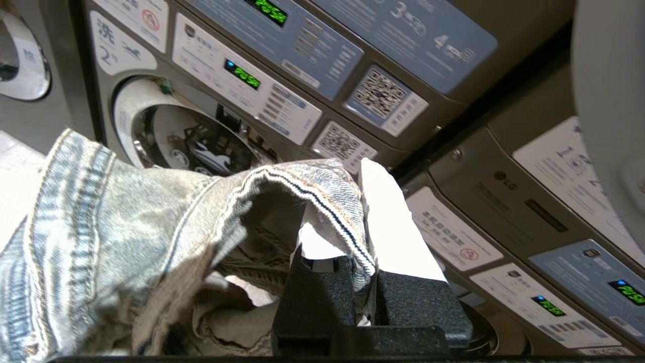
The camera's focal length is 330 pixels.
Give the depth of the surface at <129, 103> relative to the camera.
76.8 centimeters, roughly.
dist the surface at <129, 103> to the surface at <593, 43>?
roughly 84.3 centimeters
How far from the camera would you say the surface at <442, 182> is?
That's 55.7 centimeters.
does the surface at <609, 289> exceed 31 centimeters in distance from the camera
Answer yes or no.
Yes
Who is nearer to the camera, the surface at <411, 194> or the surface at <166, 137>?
The surface at <411, 194> sits closer.
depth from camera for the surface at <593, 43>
The depth is 23.4 centimeters.
